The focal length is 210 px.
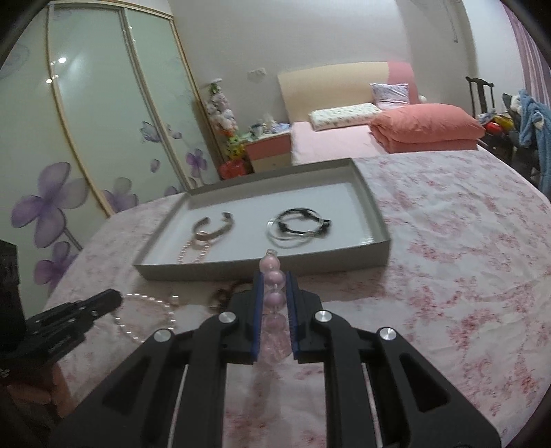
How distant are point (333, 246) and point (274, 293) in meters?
0.131

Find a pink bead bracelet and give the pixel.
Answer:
(274, 279)

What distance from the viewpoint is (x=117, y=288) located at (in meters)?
0.269

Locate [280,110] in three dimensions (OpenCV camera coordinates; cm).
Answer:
(6.0, -120.8, 200.1)

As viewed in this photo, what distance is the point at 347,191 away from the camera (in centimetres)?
30.9

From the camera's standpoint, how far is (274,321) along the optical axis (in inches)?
4.27

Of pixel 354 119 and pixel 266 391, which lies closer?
pixel 266 391

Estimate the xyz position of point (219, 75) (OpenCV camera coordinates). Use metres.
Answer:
(-0.586, -1.588, 1.784)

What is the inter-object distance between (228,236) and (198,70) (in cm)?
235.6

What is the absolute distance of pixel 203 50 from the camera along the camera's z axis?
159.6 cm

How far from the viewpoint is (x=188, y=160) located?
1708 mm

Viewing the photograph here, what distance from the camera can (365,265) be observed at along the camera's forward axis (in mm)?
190

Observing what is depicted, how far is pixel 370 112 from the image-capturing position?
1.496 metres

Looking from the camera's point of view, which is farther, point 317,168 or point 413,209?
point 317,168

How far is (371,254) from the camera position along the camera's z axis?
0.180 m

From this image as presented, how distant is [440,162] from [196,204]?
0.501 metres

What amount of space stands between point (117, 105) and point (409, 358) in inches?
63.14

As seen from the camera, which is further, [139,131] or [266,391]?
[139,131]
